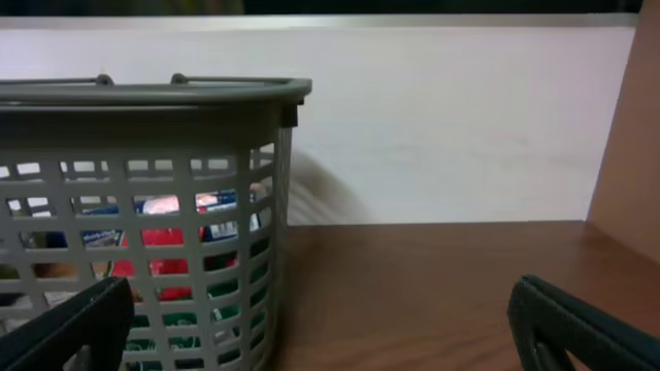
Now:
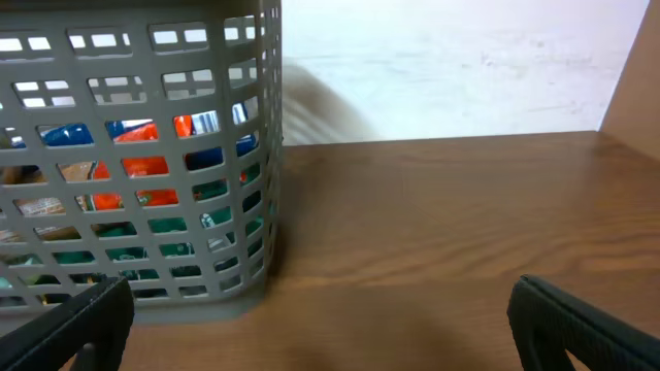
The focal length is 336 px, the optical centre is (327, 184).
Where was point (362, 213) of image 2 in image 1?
[360, 300]
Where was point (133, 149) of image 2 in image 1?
[160, 252]
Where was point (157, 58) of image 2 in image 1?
[193, 182]
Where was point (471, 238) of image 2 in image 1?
[467, 331]
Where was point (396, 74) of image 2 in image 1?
[393, 164]
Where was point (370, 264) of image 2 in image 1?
[367, 356]
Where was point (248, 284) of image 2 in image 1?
out of view
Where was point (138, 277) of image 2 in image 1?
[141, 368]
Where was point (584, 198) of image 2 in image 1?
[575, 291]
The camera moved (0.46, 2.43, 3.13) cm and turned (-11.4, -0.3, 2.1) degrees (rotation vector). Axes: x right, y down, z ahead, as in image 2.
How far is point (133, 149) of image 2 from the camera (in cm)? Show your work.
In image 1: (160, 252)
Lens distortion: small
Corrected for the turn = (160, 252) rotated by (11.4, 0.3, -2.1) degrees = (167, 190)
Parallax in y = 190 - 149 = 41 px
Pixels from centre = 190 - 184 = 6 px
Depth = (focal length * move down - pixels from centre * move ahead) / parallax = (336 * 2.43 - 6 * 3.13) / 41 = (816.48 - 18.78) / 41 = 797.7 / 41 = 19.5 cm
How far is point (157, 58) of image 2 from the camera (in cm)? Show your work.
In image 1: (193, 182)
Lens distortion: small
Corrected for the turn = (193, 182) rotated by (11.4, 0.3, -2.1) degrees = (191, 119)
Parallax in y = 119 - 58 = 61 px
Pixels from centre = 119 - 184 = -65 px
Depth = (focal length * move down - pixels from centre * move ahead) / parallax = (336 * 2.43 - (-65) * 3.13) / 61 = (816.48 - (-203.45)) / 61 = 1019.93 / 61 = 16.7 cm
